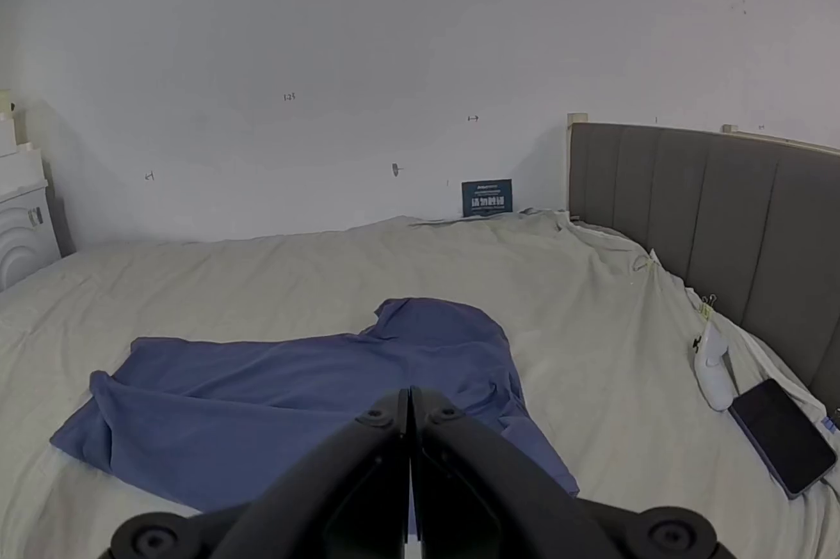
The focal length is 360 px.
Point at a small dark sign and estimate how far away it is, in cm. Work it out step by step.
Pixel: (481, 197)
Endpoints: (462, 199), (511, 196)
Apparent size = sqrt((511 - 462)^2 + (199 - 196)^2) = 49 px
Real size: about 17.6 cm
Distance from the camera = focal length * real size / apparent size = 360 * 17.6 / 49 = 129.3 cm
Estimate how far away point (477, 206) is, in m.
1.250
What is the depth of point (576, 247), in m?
0.768
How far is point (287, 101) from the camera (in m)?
1.125
